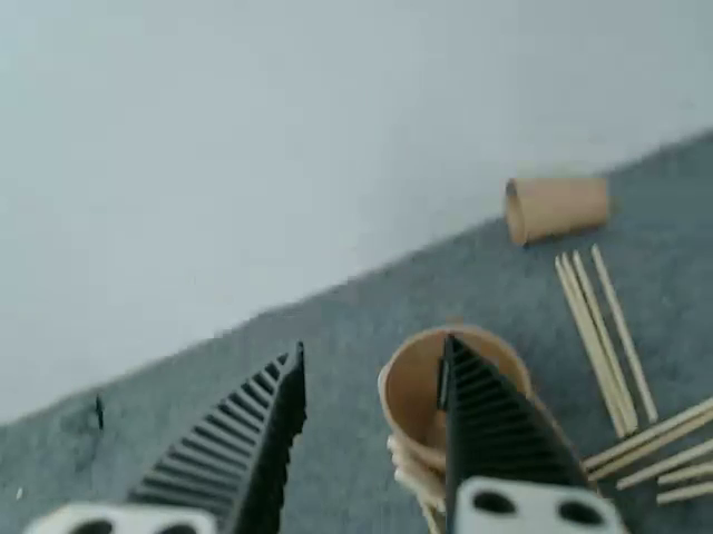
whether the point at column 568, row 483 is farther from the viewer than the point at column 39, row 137 no
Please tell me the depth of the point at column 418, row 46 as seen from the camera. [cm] about 42.7 centimetres
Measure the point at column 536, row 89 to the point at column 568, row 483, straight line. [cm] about 46.5 centimetres
